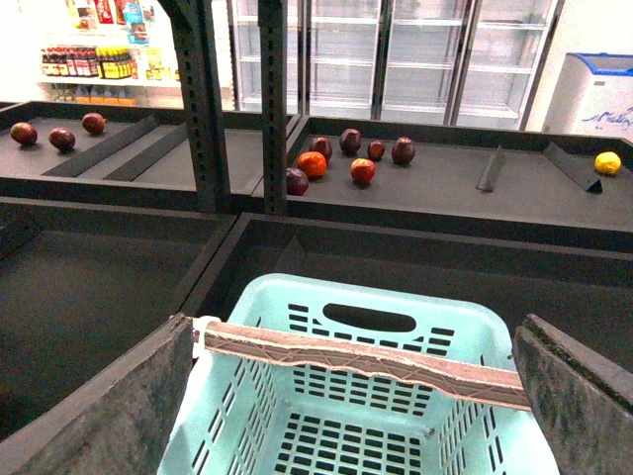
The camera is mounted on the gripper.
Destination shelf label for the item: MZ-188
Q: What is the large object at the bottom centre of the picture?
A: It is a pale turquoise plastic shopping basket.
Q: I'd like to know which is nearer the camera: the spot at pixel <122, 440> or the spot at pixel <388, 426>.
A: The spot at pixel <122, 440>.
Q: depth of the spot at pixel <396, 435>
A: 0.503 m.
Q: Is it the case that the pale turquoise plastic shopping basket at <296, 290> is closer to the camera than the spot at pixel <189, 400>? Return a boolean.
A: False
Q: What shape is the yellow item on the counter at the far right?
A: It is roughly round.
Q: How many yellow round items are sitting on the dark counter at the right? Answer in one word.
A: One
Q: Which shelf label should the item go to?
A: Shelf label MZ-188
